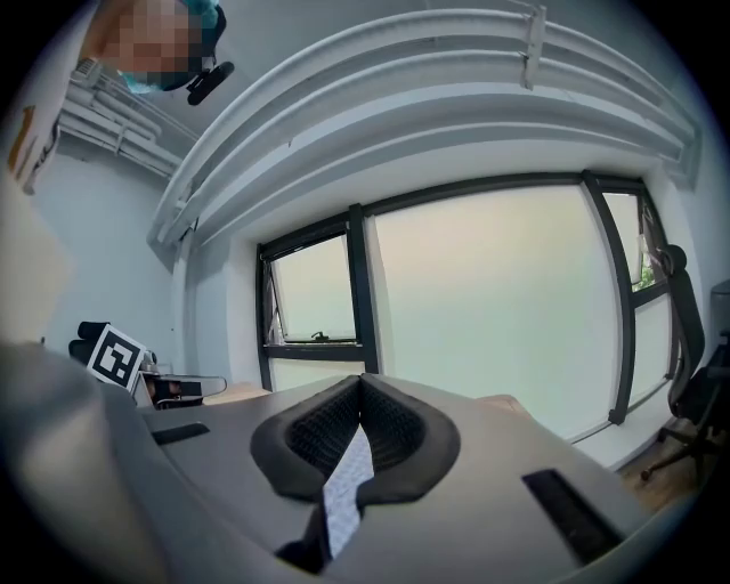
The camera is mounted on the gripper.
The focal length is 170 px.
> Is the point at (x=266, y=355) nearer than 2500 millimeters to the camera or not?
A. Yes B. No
A
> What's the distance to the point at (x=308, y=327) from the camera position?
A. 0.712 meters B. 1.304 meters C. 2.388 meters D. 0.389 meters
B
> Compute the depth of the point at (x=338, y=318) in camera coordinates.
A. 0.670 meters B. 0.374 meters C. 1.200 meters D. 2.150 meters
C
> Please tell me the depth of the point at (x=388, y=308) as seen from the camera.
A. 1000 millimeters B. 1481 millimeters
A
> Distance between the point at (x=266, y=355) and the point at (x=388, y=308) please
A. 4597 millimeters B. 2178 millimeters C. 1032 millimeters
C
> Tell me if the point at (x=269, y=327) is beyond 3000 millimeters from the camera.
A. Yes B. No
B
